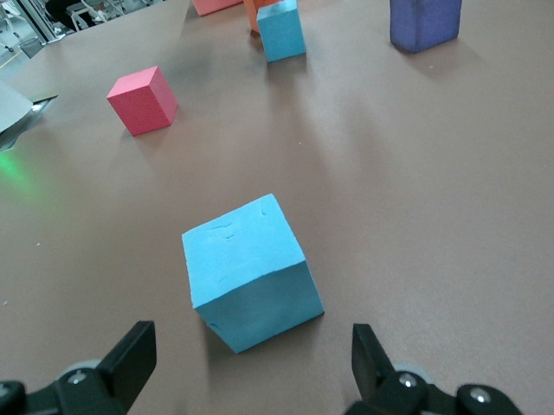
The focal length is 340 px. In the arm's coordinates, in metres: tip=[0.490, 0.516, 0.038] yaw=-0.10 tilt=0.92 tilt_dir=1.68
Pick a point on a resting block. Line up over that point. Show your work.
Resting block: at (253, 287)
Going straight down, the gripper lands at: (284, 367)
Error right in the image ≈ -0.001 m
Error up in the image ≈ 0.023 m
Image right, in the arm's axes = (cos(yaw), sin(yaw)) = (cos(-0.10), sin(-0.10)) = (0.995, -0.100)
Image up, in the arm's axes = (-sin(yaw), cos(yaw)) = (0.100, 0.995)
Move = error right * image right + error up * image up = -0.001 * (0.995, -0.100) + 0.023 * (0.100, 0.995) = (0.001, 0.023) m
Goal = tip + move = (0.490, 0.516) + (0.001, 0.023) = (0.491, 0.539) m
Distance to move = sqrt(0.001^2 + 0.023^2) = 0.023 m
Already lined up (within 0.02 m)? 0.023 >= 0.02, so no
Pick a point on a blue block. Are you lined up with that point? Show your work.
Blue block: at (421, 23)
Going straight down, the gripper lands at: (284, 367)
Error right in the image ≈ 0.184 m
Error up in the image ≈ 0.347 m
Image right, in the arm's axes = (cos(yaw), sin(yaw)) = (cos(-0.10), sin(-0.10)) = (0.995, -0.100)
Image up, in the arm's axes = (-sin(yaw), cos(yaw)) = (0.100, 0.995)
Move = error right * image right + error up * image up = 0.184 * (0.995, -0.100) + 0.347 * (0.100, 0.995) = (0.218, 0.327) m
Goal = tip + move = (0.490, 0.516) + (0.218, 0.327) = (0.708, 0.843) m
Distance to move = sqrt(0.218^2 + 0.327^2) = 0.393 m
Lined up (within 0.02 m)? 0.393 >= 0.02, so no
